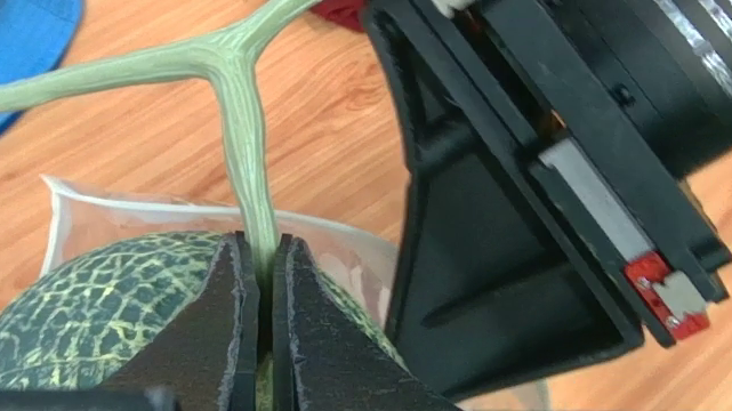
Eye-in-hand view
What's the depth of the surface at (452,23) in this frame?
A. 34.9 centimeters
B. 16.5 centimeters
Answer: B
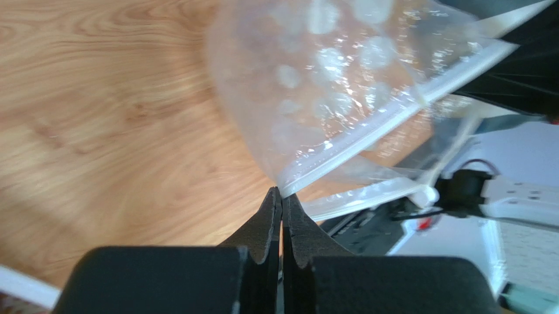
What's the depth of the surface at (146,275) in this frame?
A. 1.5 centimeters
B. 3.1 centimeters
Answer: B
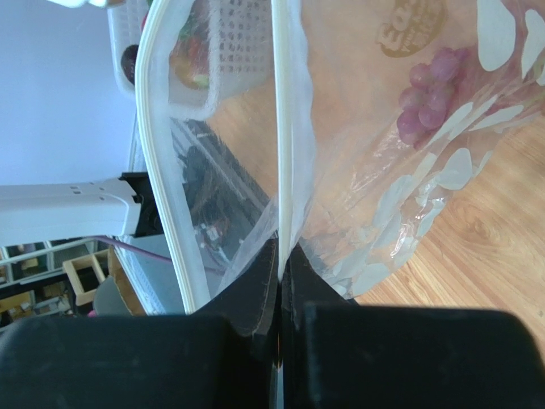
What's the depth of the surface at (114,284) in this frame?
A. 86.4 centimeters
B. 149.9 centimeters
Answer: B
